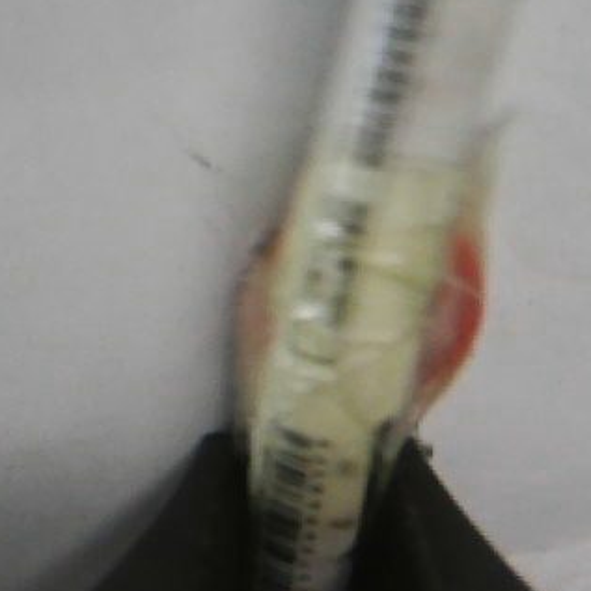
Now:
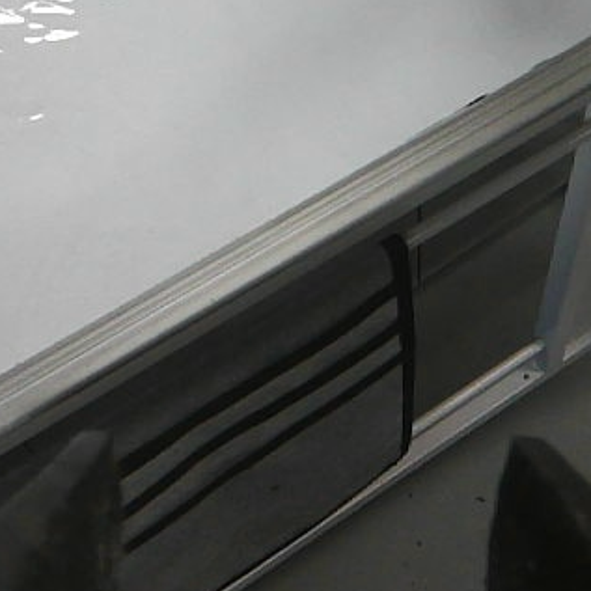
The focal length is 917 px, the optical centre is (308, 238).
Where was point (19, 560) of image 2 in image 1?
on the gripper
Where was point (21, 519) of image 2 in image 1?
on the gripper
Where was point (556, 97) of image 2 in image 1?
out of view
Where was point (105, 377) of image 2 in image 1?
out of view
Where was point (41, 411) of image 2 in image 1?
out of view
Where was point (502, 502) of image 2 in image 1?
on the gripper
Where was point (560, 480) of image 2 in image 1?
on the gripper
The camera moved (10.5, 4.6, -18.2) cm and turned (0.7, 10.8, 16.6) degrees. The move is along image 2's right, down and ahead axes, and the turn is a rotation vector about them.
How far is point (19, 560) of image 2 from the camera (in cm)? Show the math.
Same point in image 1: it moves with the camera, so can't triangulate
Estimated depth ≈ 8.1 cm
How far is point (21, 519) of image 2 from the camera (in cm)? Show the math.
Same point in image 1: it moves with the camera, so can't triangulate
Estimated depth ≈ 8.8 cm
